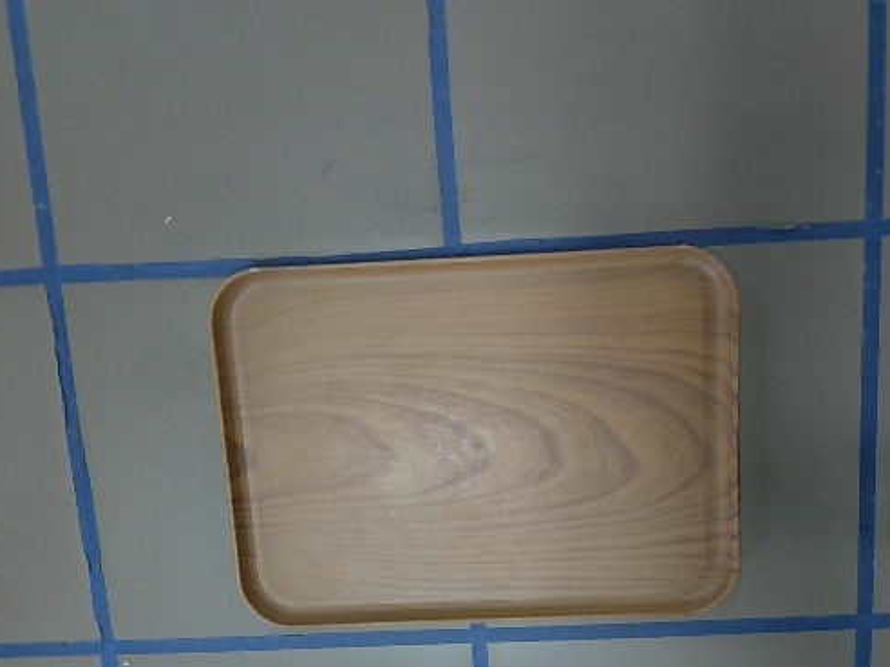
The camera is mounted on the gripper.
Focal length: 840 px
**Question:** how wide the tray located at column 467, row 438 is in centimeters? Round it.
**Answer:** 31

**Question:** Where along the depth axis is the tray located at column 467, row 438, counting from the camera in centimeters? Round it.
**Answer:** 51

